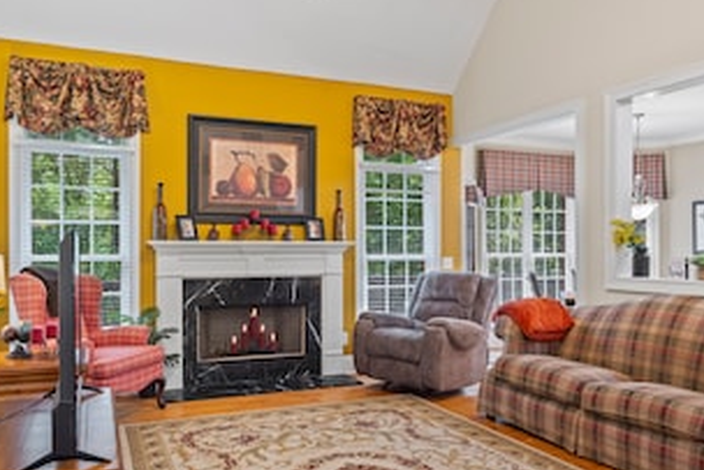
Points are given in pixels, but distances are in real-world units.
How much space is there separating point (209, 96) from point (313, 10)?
1169 millimetres

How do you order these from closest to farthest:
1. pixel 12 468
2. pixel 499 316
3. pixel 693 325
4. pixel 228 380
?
pixel 12 468
pixel 693 325
pixel 499 316
pixel 228 380

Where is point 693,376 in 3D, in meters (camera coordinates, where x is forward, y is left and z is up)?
(3.66, -1.91, -0.79)

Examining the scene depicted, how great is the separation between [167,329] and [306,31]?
9.33ft

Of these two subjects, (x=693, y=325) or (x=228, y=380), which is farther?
(x=228, y=380)

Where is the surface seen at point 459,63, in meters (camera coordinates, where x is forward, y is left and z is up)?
(6.47, -1.05, 1.67)

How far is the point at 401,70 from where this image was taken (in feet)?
21.0

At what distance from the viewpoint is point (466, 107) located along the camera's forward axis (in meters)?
6.49

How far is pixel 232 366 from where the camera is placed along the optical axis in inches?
223

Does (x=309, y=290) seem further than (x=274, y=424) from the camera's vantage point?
Yes

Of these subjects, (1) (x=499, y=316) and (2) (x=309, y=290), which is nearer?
(1) (x=499, y=316)

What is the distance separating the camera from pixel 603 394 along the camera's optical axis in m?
3.49

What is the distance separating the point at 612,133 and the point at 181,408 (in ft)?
12.1

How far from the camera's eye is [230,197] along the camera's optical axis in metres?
5.79

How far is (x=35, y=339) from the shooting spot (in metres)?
3.74

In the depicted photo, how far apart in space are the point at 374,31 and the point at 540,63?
4.97 ft

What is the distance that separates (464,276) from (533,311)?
130cm

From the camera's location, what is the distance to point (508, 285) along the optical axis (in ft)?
26.4

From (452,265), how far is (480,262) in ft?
3.53

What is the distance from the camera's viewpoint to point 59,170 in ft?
17.6

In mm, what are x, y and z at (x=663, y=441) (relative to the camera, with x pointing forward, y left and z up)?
(3176, -1516, -1007)

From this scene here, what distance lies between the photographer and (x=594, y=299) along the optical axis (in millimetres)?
4812

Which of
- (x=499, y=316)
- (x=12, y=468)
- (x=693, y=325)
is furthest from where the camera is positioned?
(x=499, y=316)
